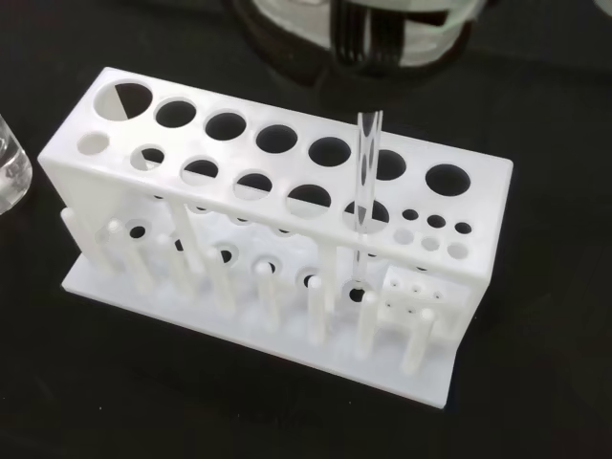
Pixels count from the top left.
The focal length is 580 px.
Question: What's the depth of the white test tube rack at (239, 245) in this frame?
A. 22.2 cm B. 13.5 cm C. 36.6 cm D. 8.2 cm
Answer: C

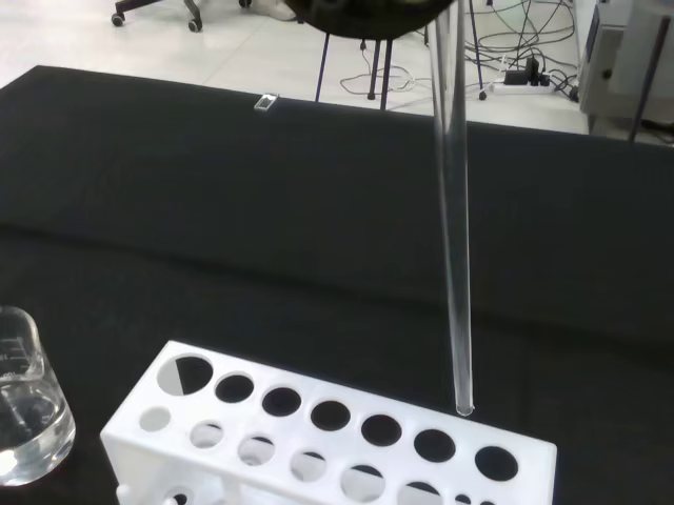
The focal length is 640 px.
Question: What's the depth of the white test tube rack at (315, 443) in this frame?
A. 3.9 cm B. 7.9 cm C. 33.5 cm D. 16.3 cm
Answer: C

